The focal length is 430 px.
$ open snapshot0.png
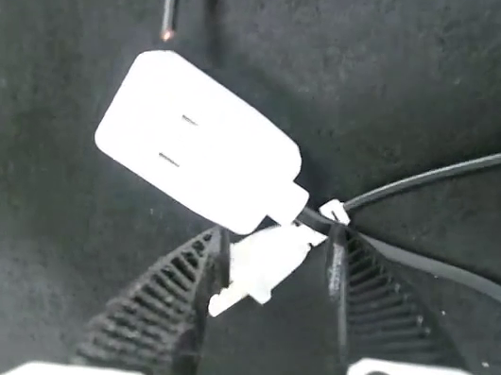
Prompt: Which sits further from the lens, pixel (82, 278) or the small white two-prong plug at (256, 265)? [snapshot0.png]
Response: Pixel (82, 278).

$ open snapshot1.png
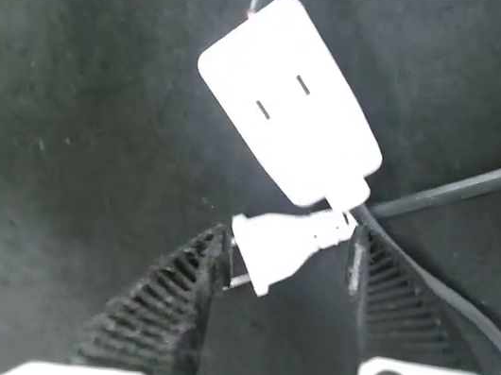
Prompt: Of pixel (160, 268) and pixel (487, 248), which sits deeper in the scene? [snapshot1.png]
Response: Pixel (487, 248).

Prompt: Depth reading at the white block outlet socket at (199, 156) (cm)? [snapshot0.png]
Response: 11.3 centimeters.

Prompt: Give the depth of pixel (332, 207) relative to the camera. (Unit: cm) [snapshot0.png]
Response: 12.6 centimeters.

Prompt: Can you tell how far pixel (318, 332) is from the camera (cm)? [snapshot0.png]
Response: 14.3 centimeters.

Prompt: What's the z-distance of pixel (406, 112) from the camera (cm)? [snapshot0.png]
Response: 11.3 centimeters.

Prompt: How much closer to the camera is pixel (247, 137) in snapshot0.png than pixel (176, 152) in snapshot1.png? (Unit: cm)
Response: 3.0 centimeters.

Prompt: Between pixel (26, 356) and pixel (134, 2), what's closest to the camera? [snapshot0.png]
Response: Pixel (134, 2).

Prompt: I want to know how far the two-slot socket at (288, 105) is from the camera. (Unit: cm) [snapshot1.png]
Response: 11.6 centimeters.

